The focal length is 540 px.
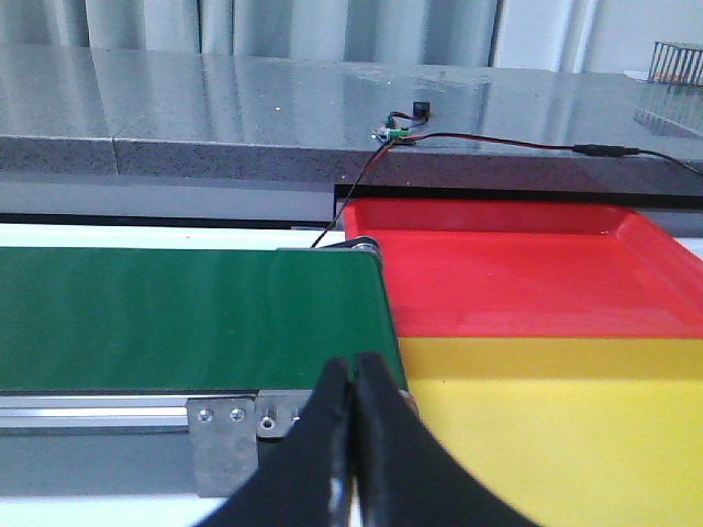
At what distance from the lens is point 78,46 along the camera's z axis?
3.421 ft

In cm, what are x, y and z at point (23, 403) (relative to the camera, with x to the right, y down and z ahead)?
(-15.9, 7.3, 26.0)

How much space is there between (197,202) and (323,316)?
315 millimetres

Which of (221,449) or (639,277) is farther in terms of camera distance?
(639,277)

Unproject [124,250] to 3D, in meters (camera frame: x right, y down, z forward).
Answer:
(-0.165, -0.001, 0.387)

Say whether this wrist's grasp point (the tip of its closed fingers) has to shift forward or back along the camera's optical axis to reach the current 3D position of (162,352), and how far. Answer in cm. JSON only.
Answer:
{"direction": "forward", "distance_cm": 17.3}

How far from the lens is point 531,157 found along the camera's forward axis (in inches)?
21.90

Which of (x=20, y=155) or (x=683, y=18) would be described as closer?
(x=20, y=155)

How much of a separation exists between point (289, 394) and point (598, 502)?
0.591 ft

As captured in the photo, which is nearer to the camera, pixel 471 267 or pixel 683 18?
pixel 471 267

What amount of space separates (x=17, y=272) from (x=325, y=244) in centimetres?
28.8

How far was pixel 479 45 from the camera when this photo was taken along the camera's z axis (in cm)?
112.1

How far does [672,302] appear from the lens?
0.493 m

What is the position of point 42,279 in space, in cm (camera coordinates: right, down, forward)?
(-20.1, 1.8, 35.0)

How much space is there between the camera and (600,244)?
0.598 metres

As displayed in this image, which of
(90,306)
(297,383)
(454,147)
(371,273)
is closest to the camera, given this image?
(297,383)

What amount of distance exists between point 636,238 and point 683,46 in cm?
59.4

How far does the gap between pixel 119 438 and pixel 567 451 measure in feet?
0.834

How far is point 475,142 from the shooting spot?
0.588m

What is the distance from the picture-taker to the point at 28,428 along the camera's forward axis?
26.6 cm

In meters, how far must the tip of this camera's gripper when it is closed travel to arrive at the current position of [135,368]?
0.199

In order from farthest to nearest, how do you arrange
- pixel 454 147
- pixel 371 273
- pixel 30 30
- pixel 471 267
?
pixel 30 30
pixel 454 147
pixel 471 267
pixel 371 273

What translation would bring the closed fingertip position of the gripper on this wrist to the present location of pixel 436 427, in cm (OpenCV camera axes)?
(5.0, 7.8, 22.1)

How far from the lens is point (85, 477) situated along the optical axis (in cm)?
28.7

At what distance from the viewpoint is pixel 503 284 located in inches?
19.86

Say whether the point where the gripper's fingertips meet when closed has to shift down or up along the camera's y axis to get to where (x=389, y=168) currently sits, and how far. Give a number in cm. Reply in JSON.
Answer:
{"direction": "up", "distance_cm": 11.9}

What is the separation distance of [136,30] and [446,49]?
2.019 ft
